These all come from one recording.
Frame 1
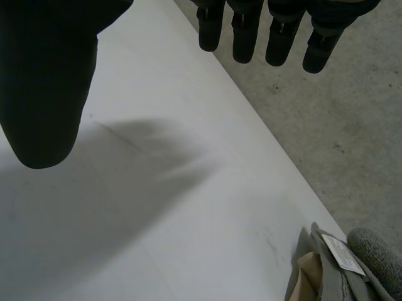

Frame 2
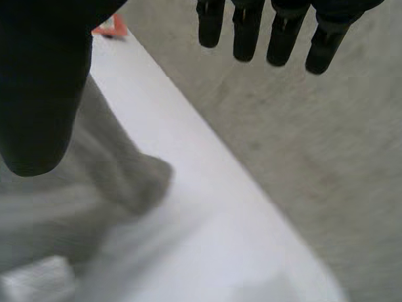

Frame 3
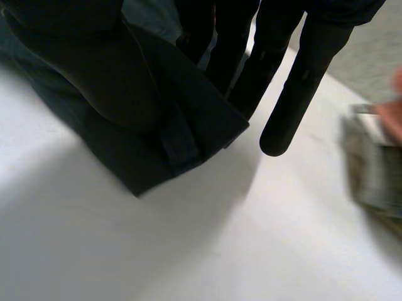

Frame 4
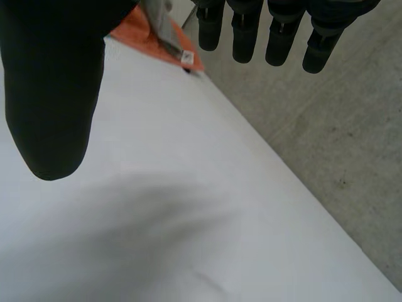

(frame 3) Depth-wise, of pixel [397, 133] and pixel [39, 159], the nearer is pixel [39, 159].
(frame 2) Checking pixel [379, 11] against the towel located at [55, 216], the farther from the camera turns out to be pixel [379, 11].
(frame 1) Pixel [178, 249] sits 18.2cm from the camera.
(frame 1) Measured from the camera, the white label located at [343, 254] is 26.0cm away.
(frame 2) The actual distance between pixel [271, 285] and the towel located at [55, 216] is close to 39.5cm.
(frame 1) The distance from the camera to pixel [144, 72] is 30.5cm.
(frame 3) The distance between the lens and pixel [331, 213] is 18.2cm.
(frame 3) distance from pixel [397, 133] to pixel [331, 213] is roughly 9.8cm
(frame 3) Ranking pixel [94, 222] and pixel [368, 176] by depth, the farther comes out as pixel [368, 176].
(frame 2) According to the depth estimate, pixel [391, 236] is 60.3cm from the camera.
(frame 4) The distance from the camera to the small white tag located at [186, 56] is 71.3cm.
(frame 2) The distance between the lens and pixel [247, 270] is 46.8cm.
